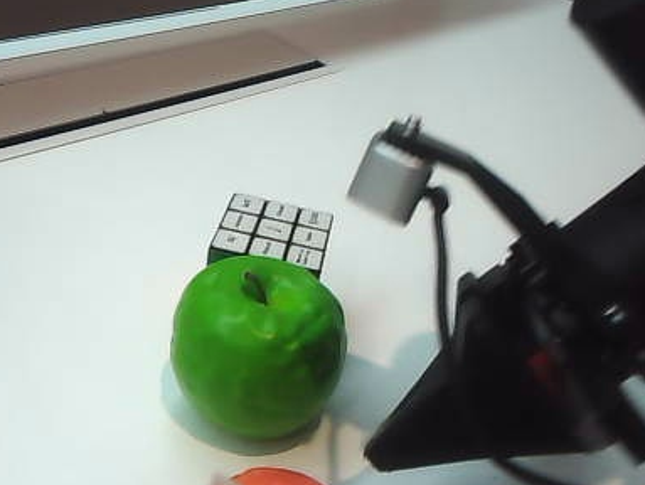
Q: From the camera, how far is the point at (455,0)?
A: Roughly 101.2 centimetres
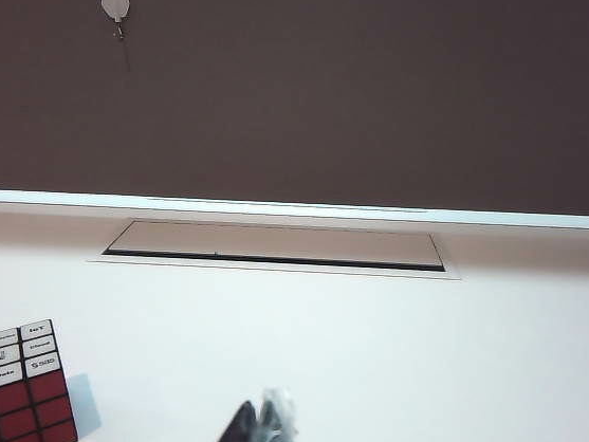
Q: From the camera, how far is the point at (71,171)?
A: Roughly 62.6 centimetres
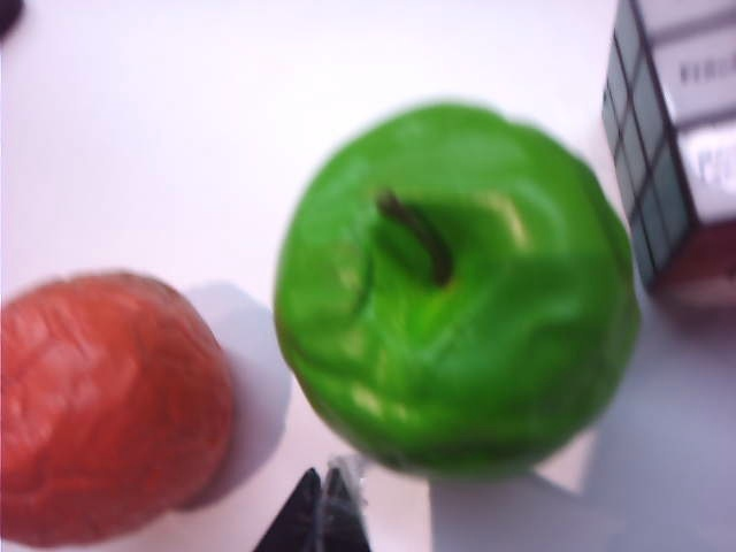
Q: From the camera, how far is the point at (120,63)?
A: Roughly 22.9 centimetres
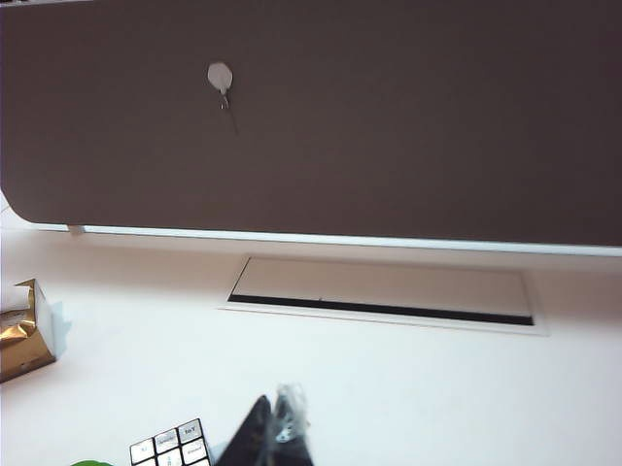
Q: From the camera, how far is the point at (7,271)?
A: Roughly 66.2 centimetres
